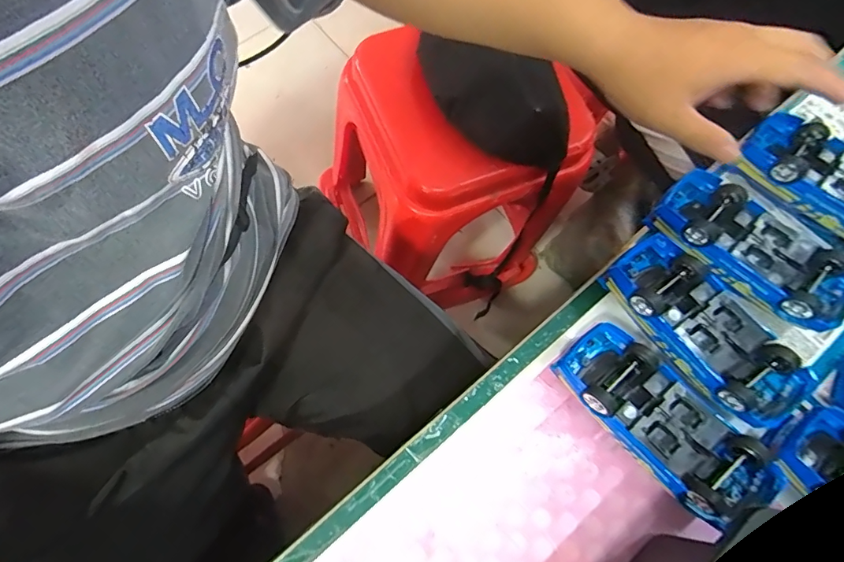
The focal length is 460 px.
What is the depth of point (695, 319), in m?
0.298
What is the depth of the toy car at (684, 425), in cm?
29.9
